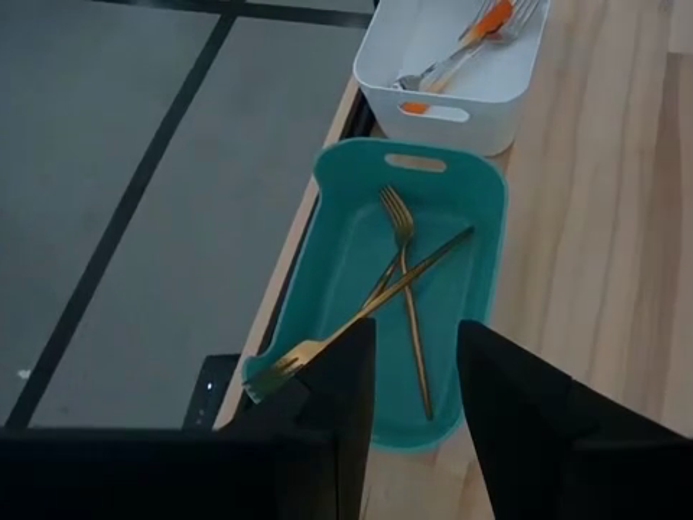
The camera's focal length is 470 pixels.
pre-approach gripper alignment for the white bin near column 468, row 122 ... Right: 6 centimeters and up: 4 centimeters
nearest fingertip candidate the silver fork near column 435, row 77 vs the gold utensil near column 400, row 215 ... The gold utensil
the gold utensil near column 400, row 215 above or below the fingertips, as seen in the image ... Above
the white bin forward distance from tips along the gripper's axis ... 29 centimeters
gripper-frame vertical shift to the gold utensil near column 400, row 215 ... Down: 4 centimeters
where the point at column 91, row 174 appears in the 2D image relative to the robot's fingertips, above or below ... Above
